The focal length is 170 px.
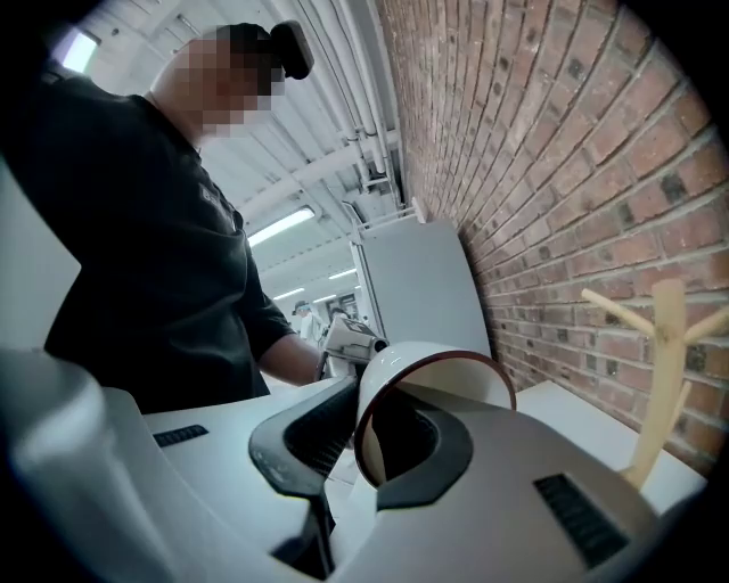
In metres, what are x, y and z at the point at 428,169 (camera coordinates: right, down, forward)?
(0.426, -0.838, 0.969)

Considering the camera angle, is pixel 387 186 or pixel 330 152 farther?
pixel 387 186

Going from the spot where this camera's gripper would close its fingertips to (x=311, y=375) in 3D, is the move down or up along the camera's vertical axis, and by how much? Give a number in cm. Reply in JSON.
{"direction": "down", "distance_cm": 10.0}

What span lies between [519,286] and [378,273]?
60.6 centimetres

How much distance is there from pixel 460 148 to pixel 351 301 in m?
3.22

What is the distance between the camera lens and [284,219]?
1927mm

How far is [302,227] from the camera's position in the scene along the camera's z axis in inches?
116.04

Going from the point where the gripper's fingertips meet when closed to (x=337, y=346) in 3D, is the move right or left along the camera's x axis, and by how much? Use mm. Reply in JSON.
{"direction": "left", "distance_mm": 30}

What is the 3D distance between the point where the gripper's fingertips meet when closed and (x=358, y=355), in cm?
11.7

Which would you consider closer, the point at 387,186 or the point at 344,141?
the point at 344,141

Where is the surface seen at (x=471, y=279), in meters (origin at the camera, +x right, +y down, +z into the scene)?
(0.513, -0.072, 0.760)

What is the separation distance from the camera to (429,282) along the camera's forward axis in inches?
31.49

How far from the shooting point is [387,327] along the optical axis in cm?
82.1

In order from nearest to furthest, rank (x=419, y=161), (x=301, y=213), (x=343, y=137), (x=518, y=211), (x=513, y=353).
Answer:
1. (x=518, y=211)
2. (x=513, y=353)
3. (x=419, y=161)
4. (x=343, y=137)
5. (x=301, y=213)

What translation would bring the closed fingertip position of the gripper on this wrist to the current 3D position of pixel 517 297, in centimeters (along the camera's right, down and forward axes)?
(57.5, -4.1, 41.5)

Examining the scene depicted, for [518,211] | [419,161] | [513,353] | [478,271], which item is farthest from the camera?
[419,161]

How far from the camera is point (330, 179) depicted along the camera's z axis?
6.590 feet

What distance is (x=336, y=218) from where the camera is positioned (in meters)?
2.93

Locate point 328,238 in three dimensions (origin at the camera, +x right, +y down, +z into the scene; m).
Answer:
(-0.788, -1.213, 3.610)

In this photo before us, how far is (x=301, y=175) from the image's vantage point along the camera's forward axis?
1670mm

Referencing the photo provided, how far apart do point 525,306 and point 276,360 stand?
0.77m

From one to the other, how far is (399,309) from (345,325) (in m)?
0.60

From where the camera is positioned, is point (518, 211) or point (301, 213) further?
point (301, 213)

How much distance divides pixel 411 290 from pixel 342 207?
2391mm

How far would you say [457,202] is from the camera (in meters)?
0.79

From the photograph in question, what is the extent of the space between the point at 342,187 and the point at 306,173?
0.67 metres

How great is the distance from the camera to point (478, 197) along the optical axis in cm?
57.6
